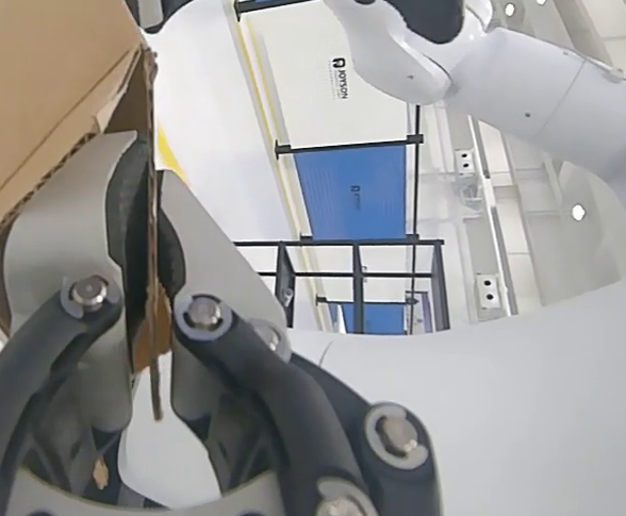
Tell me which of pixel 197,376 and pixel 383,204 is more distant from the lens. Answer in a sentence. Of pixel 197,376 and pixel 383,204, the more remote from the camera is pixel 383,204.
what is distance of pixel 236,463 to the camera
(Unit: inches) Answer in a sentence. The distance from the camera to pixel 236,463 comes out to 3.5 inches.
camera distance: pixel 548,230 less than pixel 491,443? No
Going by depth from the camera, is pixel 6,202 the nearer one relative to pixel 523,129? Yes
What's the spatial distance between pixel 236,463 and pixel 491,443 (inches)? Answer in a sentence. The real-world distance between pixel 236,463 and pixel 491,443 is approximately 14.0 inches.
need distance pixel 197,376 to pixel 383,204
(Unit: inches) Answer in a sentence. In the real scene, pixel 197,376 and pixel 383,204 are separated by 175.9 inches, point to point.
